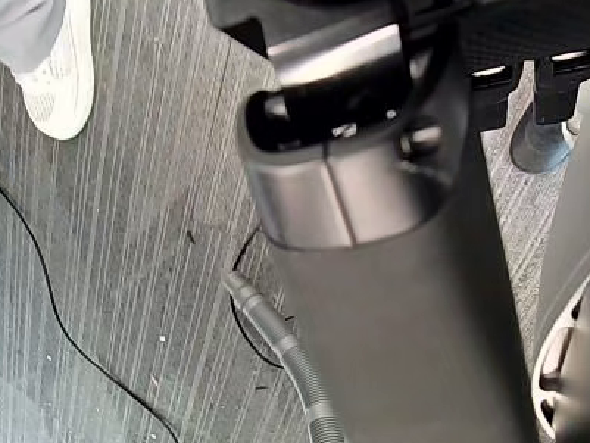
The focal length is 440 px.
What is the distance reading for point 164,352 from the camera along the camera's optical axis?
2.711 feet

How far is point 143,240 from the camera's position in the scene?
77.3 cm

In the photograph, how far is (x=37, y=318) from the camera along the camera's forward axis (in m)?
0.962

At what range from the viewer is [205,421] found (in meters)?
0.835

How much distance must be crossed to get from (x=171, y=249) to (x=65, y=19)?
0.358 metres

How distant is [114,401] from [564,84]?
1017 millimetres

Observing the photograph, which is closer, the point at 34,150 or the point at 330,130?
the point at 330,130

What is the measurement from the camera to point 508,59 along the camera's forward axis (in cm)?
6.7

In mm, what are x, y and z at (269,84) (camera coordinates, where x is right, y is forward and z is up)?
(-32, 646, 188)

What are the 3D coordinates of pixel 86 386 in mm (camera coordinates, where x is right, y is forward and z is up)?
(-426, 952, -342)

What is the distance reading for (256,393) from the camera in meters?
0.779

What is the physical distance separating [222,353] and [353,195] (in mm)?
784

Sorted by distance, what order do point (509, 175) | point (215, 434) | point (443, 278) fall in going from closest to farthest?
point (443, 278) → point (509, 175) → point (215, 434)

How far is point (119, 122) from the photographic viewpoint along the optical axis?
730mm

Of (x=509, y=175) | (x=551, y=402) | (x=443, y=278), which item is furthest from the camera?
(x=509, y=175)

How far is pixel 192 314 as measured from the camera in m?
0.783

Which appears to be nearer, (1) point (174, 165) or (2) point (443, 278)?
(2) point (443, 278)

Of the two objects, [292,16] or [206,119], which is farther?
[206,119]

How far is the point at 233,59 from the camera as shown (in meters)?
0.655

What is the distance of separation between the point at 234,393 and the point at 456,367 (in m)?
0.811

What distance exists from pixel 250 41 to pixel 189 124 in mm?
659

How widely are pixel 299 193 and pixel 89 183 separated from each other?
2.641 ft

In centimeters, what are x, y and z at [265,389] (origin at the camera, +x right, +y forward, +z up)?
(-5.1, 77.1, -29.5)
